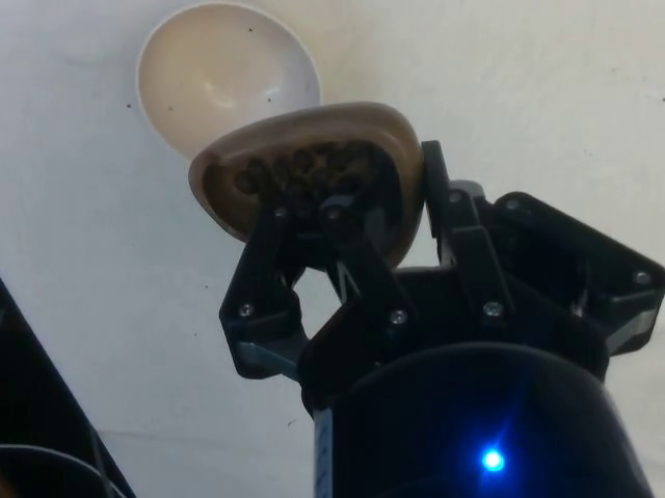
For this image, determine the depth of the spot at x=24, y=354.
25.9 inches.

Pick the farther one: the spot at x=52, y=385 or the empty bowl located at x=223, y=74.
The spot at x=52, y=385.

Could you check which is nearer to the camera, the spot at x=585, y=20 or the spot at x=143, y=407?
The spot at x=585, y=20.

Is the distance from the camera to the spot at x=97, y=163 greater than the distance to the spot at x=126, y=413?
No.

How far is the spot at x=95, y=115 from where the picture was taken?
18.9 inches.

